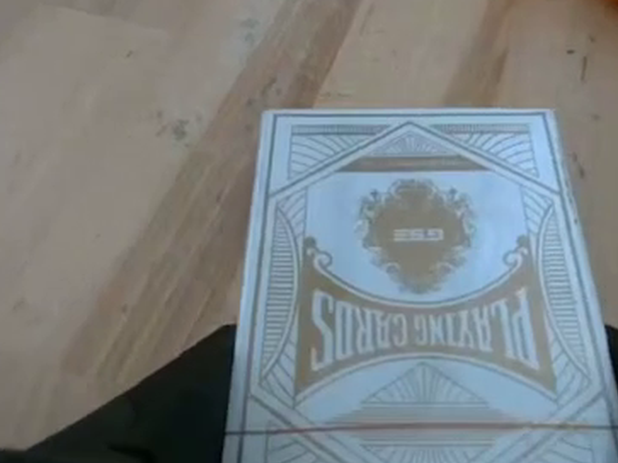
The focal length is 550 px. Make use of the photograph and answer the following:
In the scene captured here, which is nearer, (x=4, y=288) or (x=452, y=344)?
(x=452, y=344)

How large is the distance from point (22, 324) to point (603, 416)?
0.112 metres

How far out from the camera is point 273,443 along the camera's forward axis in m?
0.086

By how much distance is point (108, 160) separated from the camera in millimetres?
137

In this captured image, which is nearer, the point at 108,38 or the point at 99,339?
the point at 99,339

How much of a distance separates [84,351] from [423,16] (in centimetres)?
12.3

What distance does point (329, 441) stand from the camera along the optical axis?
0.280ft

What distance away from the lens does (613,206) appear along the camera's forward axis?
4.78 inches

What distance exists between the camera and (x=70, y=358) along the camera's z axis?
4.43 inches

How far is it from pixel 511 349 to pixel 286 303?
40 mm

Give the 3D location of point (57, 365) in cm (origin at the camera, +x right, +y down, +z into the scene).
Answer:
(-4.9, 2.6, 11.2)

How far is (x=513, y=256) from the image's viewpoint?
0.328ft

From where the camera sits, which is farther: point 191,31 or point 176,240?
point 191,31

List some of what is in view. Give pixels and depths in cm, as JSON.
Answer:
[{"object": "box", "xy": [411, 288], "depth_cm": 9.8}]

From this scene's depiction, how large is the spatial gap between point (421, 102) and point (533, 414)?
8.4 centimetres

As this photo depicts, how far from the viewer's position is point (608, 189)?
0.124m

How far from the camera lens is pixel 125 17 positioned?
0.534 feet

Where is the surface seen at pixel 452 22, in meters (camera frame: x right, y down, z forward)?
(0.041, -0.059, 0.155)
